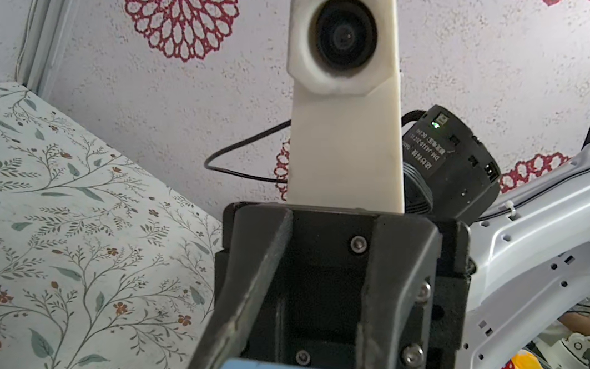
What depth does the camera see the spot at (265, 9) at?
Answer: 66.1 centimetres
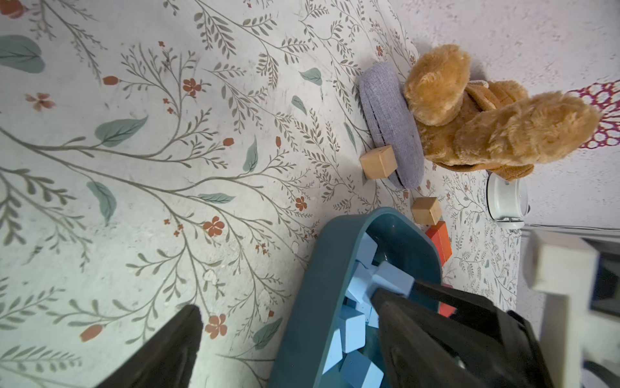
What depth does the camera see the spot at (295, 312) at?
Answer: 19.9 centimetres
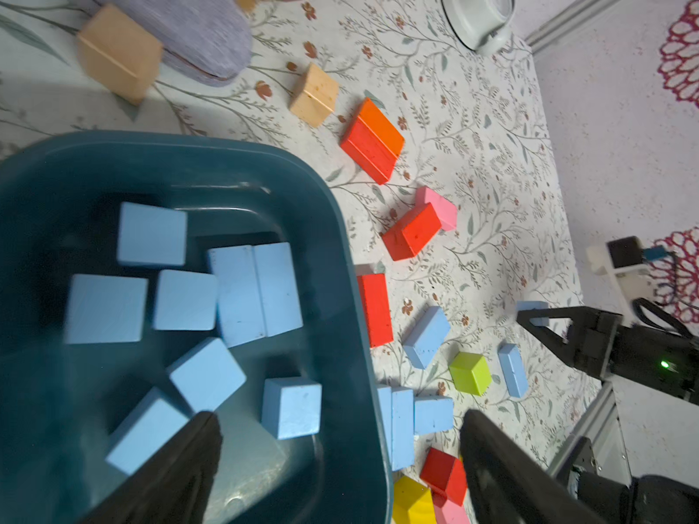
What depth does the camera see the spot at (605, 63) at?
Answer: 60.5 centimetres
